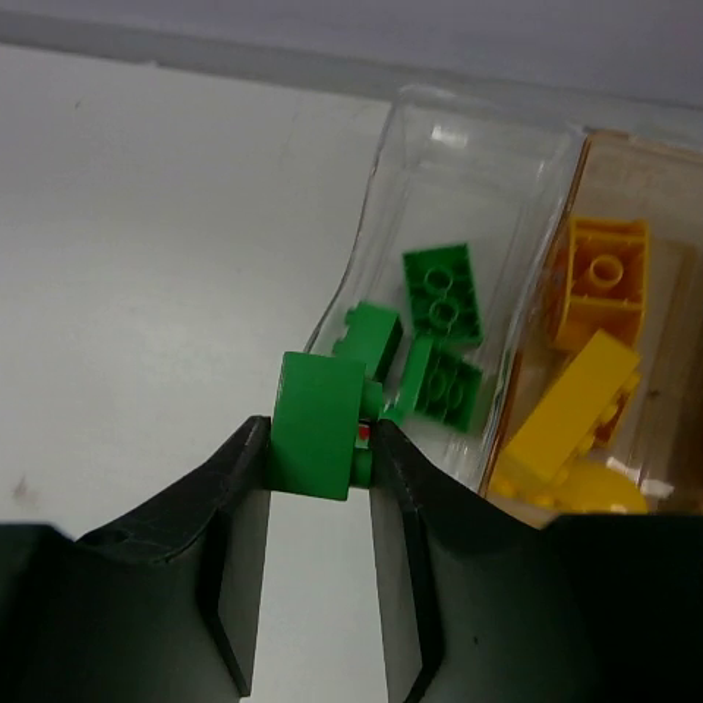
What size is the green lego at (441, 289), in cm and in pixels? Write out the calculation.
True size ≈ 4.5 cm
Endpoints: (434, 249), (450, 341)
Apparent size = √((450 - 434)² + (341 - 249)²) = 93 px
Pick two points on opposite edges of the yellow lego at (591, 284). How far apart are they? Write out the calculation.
True size ≈ 3.7 cm
Endpoints: (553, 283), (645, 287)
Apparent size = √((645 - 553)² + (287 - 283)²) = 92 px
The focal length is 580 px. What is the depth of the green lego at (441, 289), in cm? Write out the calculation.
Depth = focal length × true size / apparent size = 580 × 4.5 / 93 = 28.1 cm
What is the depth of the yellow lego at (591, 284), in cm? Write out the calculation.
Depth = focal length × true size / apparent size = 580 × 3.7 / 92 = 23.3 cm
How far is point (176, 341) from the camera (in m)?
0.31
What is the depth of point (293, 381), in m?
0.13
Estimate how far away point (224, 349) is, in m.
0.30
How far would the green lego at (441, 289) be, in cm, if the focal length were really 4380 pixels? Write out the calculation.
Depth = focal length × true size / apparent size = 4380 × 4.5 / 93 = 211.9 cm
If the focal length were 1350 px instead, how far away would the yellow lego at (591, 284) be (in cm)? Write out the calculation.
Depth = focal length × true size / apparent size = 1350 × 3.7 / 92 = 54.3 cm
